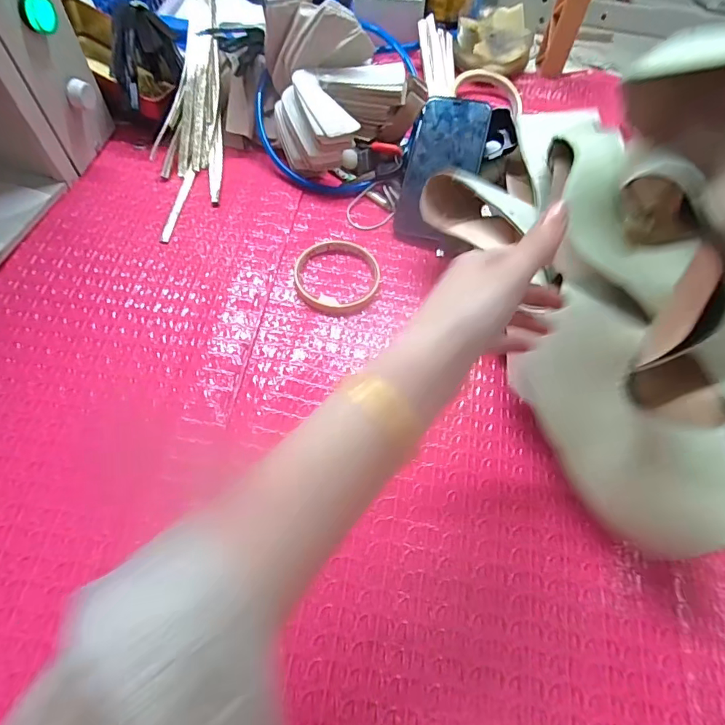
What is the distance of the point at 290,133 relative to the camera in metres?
0.50

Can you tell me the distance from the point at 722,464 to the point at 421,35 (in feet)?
1.87

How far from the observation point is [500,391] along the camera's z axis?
0.41 metres

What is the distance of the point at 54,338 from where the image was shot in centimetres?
40.9

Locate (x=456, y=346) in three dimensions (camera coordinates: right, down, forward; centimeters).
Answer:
(4.2, -0.7, 20.4)

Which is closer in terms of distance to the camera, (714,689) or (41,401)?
(714,689)

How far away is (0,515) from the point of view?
13.04 inches

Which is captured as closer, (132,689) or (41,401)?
(132,689)

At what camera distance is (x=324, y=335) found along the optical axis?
428 mm

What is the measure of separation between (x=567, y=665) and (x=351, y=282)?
1.185 ft

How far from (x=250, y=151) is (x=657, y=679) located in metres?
0.63

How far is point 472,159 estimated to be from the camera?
48.8 cm

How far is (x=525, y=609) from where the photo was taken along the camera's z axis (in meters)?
0.32

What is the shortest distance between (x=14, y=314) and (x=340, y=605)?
385 mm

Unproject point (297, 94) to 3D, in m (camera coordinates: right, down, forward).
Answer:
(-0.068, -0.279, 0.480)

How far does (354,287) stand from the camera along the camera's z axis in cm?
45.8

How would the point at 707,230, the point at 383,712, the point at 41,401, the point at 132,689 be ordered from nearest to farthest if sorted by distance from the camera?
the point at 132,689
the point at 707,230
the point at 383,712
the point at 41,401

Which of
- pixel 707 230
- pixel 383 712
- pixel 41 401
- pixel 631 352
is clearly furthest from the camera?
pixel 41 401

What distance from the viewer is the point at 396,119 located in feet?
1.70

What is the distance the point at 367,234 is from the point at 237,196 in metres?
0.15

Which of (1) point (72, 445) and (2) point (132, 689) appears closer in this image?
(2) point (132, 689)

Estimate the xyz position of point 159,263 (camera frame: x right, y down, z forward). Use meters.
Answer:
(-0.202, -0.098, 0.458)

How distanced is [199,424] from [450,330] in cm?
25.1
